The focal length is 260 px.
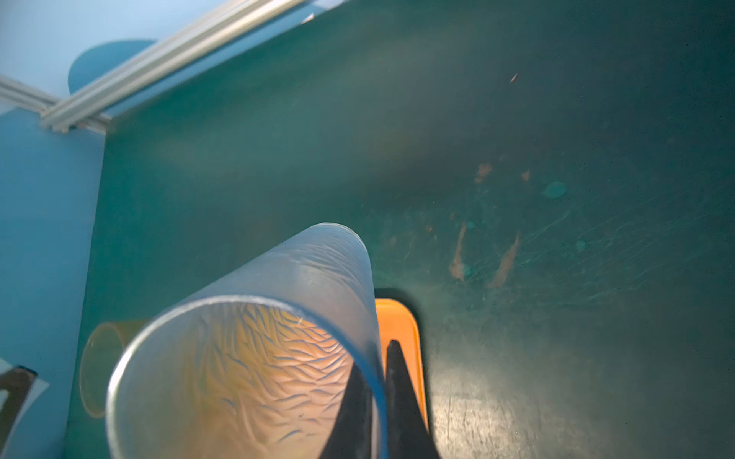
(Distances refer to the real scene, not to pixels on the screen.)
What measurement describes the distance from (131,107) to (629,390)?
37.78 inches

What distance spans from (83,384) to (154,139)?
486 mm

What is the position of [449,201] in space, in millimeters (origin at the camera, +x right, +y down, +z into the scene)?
(92, -10, 297)

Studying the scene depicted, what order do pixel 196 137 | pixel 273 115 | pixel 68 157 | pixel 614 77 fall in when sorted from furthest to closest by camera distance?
pixel 68 157 → pixel 196 137 → pixel 273 115 → pixel 614 77

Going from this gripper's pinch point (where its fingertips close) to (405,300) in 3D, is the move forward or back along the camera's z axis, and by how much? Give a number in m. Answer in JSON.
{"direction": "forward", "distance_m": 0.205}

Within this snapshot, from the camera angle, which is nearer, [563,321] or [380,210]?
[563,321]

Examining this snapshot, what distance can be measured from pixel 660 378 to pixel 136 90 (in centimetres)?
81.6

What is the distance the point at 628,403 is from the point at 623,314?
0.218ft

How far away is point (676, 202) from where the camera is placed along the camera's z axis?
0.223m

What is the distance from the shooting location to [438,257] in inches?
11.53

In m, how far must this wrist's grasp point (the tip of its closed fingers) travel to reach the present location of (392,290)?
0.218

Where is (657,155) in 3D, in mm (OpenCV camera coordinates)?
(259, -46, 233)

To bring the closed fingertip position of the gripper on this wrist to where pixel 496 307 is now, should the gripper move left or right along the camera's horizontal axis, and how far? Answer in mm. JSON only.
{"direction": "right", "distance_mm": 130}

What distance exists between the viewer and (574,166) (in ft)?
0.839

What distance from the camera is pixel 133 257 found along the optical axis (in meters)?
0.523

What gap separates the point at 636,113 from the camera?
0.243m

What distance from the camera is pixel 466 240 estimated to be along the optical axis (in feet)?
0.931

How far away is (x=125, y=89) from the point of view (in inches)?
19.33

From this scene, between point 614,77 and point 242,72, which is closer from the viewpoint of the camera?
point 614,77

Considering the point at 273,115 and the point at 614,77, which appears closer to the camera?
the point at 614,77

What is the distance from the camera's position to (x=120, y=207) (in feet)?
1.871

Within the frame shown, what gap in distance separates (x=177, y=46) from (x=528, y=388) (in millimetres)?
630

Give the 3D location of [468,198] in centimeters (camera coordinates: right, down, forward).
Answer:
(11.1, -1.3, 29.0)

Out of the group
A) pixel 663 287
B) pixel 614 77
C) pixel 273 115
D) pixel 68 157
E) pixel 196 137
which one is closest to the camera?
pixel 663 287

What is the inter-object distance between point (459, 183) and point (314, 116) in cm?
23.7

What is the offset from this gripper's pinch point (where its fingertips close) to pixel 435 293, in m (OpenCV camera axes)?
(0.074, 0.036, 0.194)

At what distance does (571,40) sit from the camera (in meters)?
0.273
